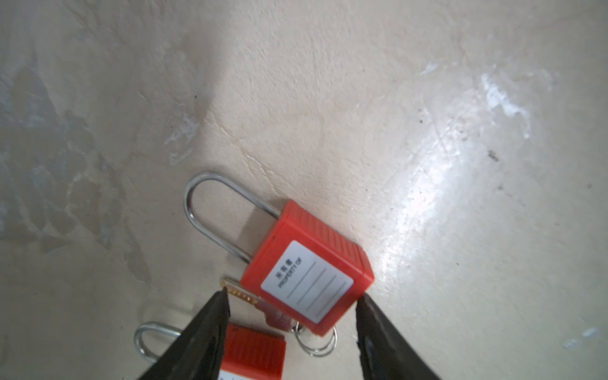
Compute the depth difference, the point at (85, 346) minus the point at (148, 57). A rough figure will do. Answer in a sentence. In this image, the point at (85, 346) is behind the point at (148, 57) by roughly 0.05 meters.
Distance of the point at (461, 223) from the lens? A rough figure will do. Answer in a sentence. The camera sees the point at (461, 223) at a depth of 0.10 meters.
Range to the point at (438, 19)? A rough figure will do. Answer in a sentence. The z-distance from the camera to the point at (438, 19) is 0.08 meters.
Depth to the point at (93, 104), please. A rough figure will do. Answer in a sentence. From where the picture was taken, the point at (93, 104) is about 0.10 meters away.
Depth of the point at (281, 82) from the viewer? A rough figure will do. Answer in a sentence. The camera's distance to the point at (281, 82) comes out to 0.09 meters.
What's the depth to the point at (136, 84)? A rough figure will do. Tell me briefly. The depth of the point at (136, 84) is 0.10 meters.
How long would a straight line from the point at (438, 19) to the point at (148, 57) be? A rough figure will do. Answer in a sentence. The direct distance between the point at (438, 19) and the point at (148, 57) works out to 0.12 meters.
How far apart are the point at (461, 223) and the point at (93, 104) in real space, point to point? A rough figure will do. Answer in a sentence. Measured in 3D, the distance from the point at (461, 223) to the point at (93, 104) is 0.18 meters.
